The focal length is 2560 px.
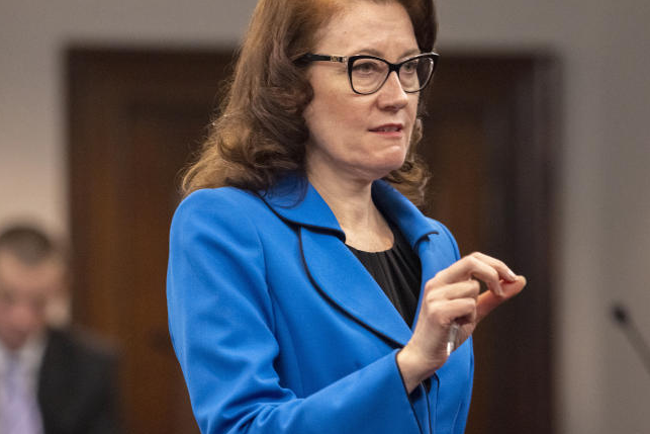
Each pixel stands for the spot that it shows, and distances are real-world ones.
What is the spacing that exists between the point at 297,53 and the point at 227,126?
22cm

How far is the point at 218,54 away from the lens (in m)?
11.2

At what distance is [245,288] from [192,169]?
46cm

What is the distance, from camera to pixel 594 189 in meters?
11.8

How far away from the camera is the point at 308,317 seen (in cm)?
288

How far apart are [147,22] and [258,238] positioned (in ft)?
26.3

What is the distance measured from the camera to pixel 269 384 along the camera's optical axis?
2.72m

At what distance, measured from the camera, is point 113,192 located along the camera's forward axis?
1102 cm

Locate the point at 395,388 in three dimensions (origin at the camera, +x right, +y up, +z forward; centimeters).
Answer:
(7, -18, 266)

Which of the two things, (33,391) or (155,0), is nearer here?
(33,391)

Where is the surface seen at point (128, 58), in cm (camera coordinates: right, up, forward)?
(-85, 68, 1104)

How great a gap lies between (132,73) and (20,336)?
3.66 m

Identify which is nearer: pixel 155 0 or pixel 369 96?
pixel 369 96

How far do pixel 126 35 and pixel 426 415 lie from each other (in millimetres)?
8188

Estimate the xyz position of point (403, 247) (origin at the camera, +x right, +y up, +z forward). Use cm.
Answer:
(10, -4, 329)

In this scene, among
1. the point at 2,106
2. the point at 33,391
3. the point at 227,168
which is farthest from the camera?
the point at 2,106

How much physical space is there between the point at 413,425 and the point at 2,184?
7.96 meters

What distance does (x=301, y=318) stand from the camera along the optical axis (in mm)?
2879

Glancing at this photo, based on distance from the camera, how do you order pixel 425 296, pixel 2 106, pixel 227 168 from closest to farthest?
pixel 425 296 < pixel 227 168 < pixel 2 106

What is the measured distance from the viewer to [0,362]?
7.58m

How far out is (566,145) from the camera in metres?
11.8

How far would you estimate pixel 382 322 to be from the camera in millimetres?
2933

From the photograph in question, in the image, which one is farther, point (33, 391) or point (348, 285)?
point (33, 391)
